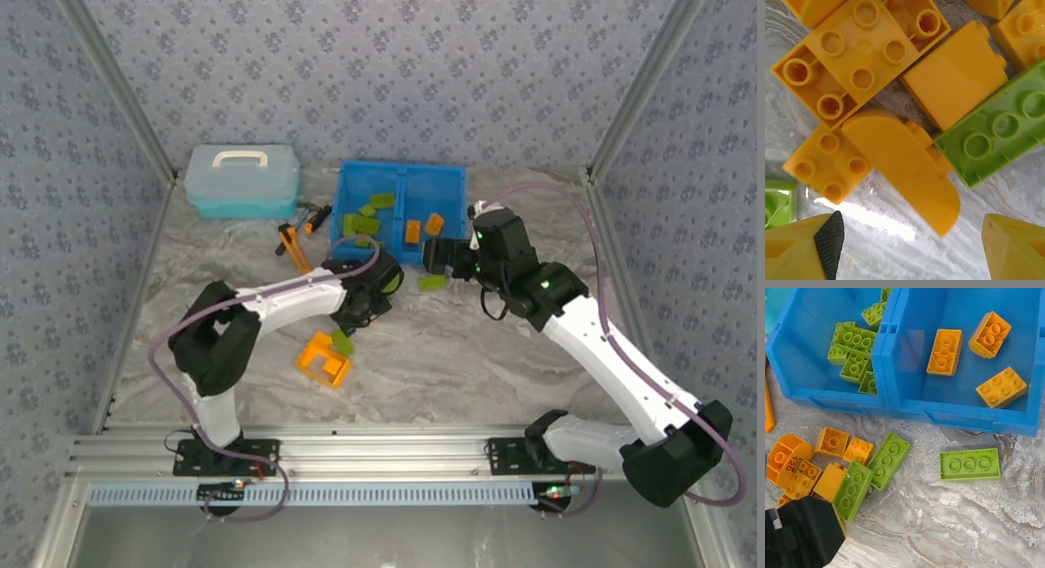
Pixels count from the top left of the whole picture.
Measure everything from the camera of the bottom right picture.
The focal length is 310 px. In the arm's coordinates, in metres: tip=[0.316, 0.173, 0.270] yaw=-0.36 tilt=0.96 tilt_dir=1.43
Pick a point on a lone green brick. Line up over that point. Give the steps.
Lone green brick: pixel (970, 464)
Spot straight below the gripper: (986, 551)
Offset right in the image ≈ -0.005 m
Offset up in the image ≈ 0.086 m
Image right, in the arm's axes = (cos(yaw), sin(yaw)) = (cos(-0.36), sin(-0.36)) = (0.936, -0.352)
Image up, in the arm's axes = (-sin(yaw), cos(yaw)) = (0.352, 0.936)
Move = offset right * image right + offset up * image up = -0.005 * (0.936, -0.352) + 0.086 * (0.352, 0.936) = (0.026, 0.082) m
Goal = tip + move = (0.316, 0.173) + (0.026, 0.082) = (0.342, 0.255) m
Distance to move = sqrt(0.026^2 + 0.082^2) = 0.086 m
Lined up before moving (within 0.02 m)? 0.086 >= 0.02, so no
